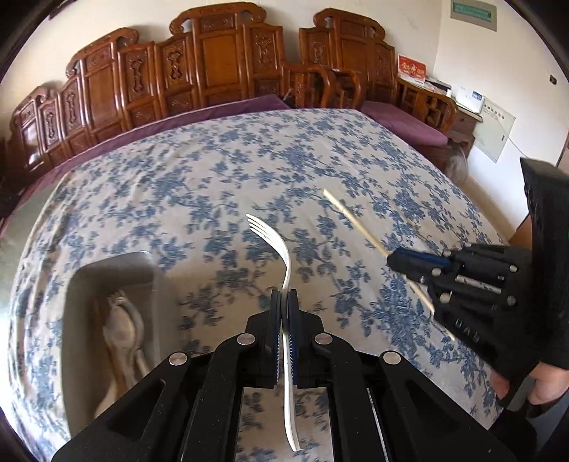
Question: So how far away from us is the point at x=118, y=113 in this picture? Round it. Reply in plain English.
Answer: The point at x=118, y=113 sits about 79 centimetres away.

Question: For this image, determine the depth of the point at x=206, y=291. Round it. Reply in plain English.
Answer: Close to 21 centimetres.

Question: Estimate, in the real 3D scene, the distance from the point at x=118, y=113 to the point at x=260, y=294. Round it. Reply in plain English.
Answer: 131 centimetres or so.

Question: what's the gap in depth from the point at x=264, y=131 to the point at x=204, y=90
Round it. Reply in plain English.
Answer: By about 45 centimetres.

